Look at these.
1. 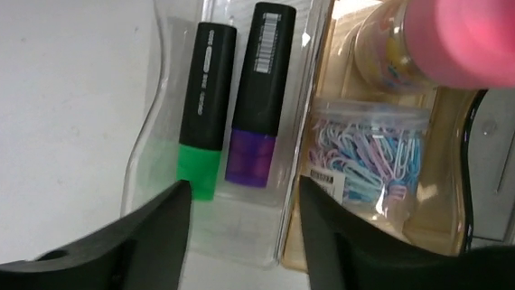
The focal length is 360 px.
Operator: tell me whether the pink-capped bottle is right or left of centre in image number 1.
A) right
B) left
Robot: A)
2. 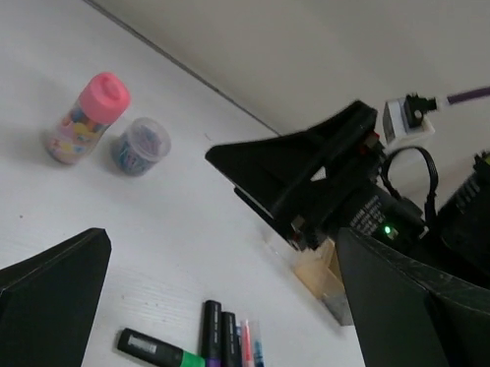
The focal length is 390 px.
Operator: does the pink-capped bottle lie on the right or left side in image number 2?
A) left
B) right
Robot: A)
